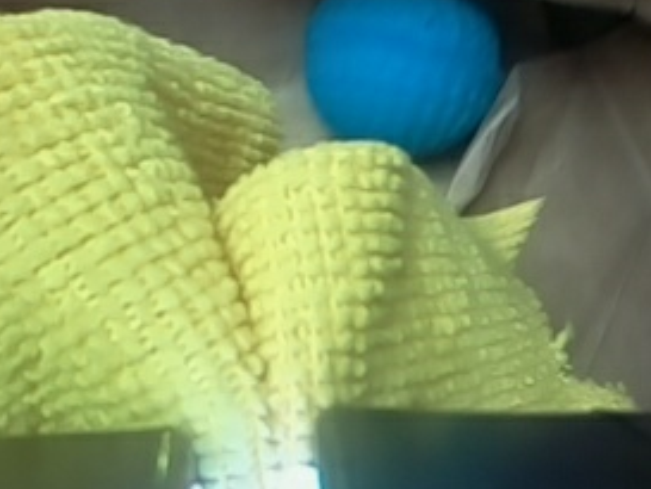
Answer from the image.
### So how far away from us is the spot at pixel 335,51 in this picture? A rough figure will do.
16 centimetres

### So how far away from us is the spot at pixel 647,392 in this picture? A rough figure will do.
17 centimetres

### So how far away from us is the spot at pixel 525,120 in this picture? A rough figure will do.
18 centimetres

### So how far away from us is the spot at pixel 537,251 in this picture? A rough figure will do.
18 centimetres

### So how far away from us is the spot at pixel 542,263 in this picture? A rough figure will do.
18 centimetres

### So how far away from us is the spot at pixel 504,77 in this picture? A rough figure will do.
18 centimetres

